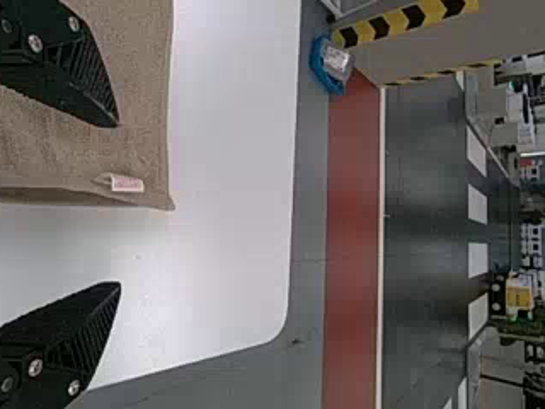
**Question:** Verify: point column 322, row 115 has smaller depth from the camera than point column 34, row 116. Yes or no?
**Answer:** no

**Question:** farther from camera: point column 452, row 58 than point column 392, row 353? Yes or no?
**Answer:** no

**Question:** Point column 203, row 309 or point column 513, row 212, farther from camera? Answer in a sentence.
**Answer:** It's point column 513, row 212.

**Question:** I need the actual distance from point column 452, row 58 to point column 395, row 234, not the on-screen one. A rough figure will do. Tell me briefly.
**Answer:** About 1.5 metres, straight-line.

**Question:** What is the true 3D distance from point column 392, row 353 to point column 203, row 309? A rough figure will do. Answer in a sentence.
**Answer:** That's roughly 3.2 metres.

